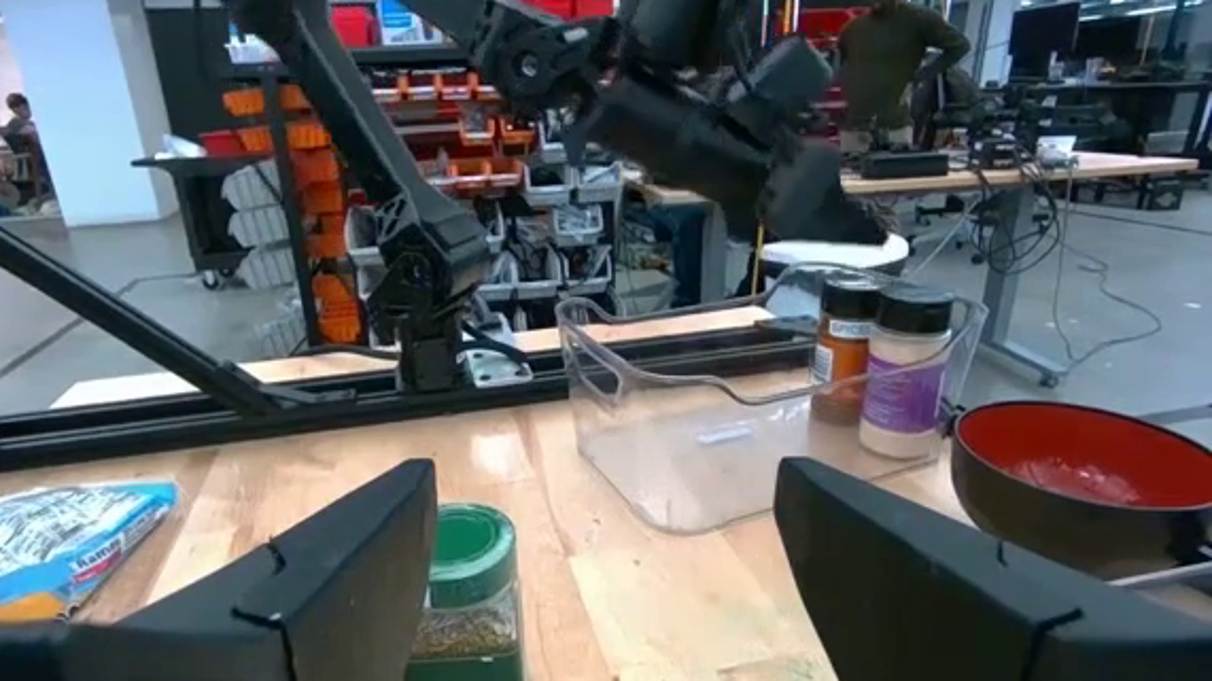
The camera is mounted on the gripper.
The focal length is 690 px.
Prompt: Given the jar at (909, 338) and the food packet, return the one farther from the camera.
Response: The jar is farther.

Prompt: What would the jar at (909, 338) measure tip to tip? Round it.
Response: Somewhere around 11 cm.

